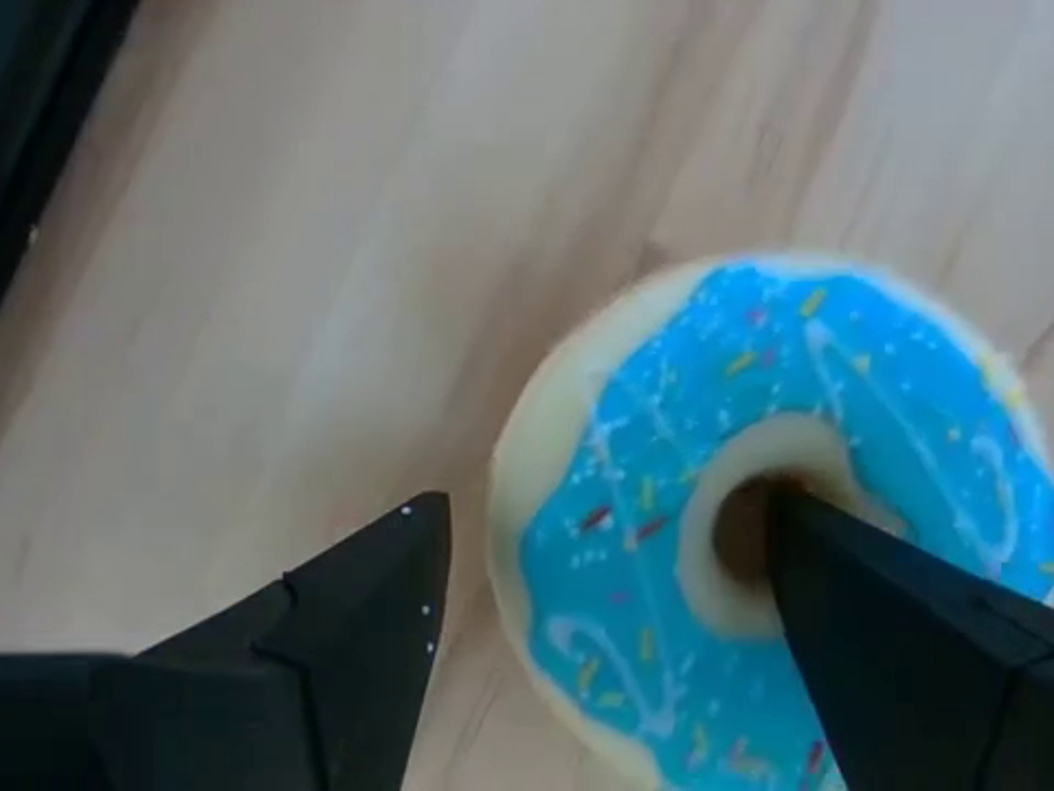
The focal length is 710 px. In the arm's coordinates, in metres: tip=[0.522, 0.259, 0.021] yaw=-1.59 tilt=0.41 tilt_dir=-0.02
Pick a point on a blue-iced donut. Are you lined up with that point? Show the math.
Blue-iced donut: pixel (767, 359)
Going straight down, the gripper lands at: (615, 527)
Offset right in the image ≈ 0.018 m
Offset up in the image ≈ 0.023 m
Image right, in the arm's axes = (cos(yaw), sin(yaw)) = (cos(-1.59), sin(-1.59)) = (-0.019, -1.000)
Image up, in the arm's axes = (-sin(yaw), cos(yaw)) = (1.000, -0.019)
Move = offset right · image right + offset up · image up = 0.018 · (-0.019, -1.000) + 0.023 · (1.000, -0.019) = (0.023, -0.018) m
Goal = tip + move = (0.522, 0.259) + (0.023, -0.018) = (0.545, 0.241) m
Length of the move = √(0.023² + (-0.018)²) = 0.029 m
Lined up (within 0.02 m)? 0.029 ≥ 0.02, so no
